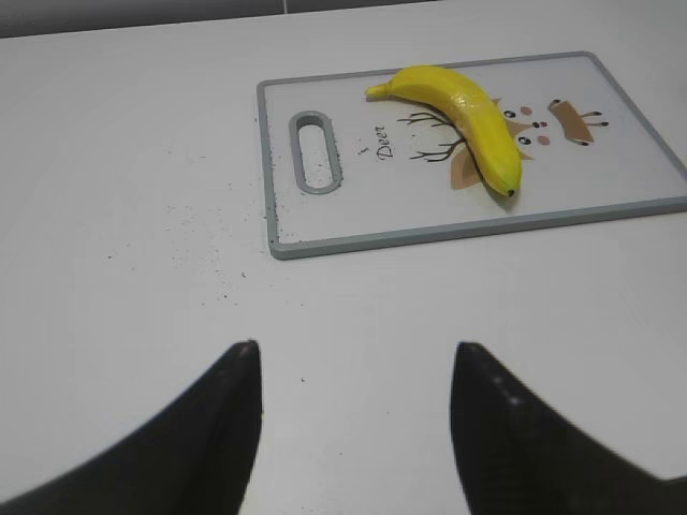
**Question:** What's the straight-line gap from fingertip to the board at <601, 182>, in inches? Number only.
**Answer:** 15.5

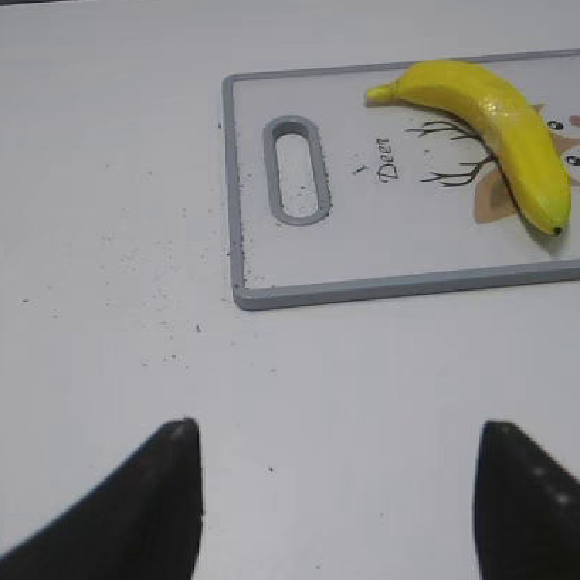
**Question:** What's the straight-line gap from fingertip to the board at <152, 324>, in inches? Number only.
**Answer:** 11.9

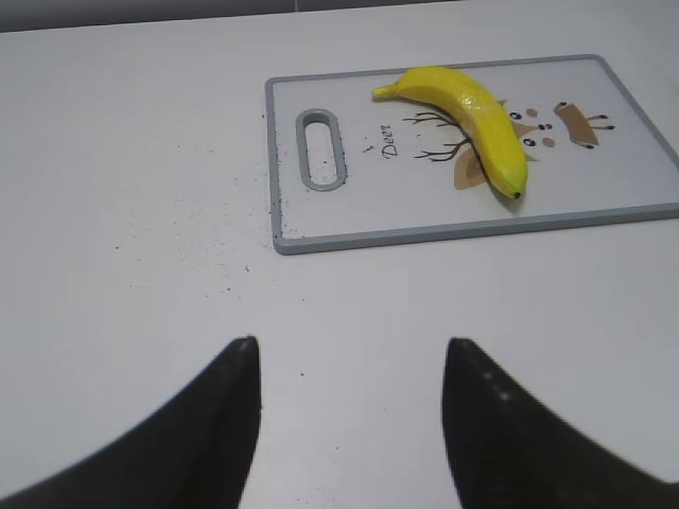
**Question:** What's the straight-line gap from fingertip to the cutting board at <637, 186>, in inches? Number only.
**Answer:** 16.0

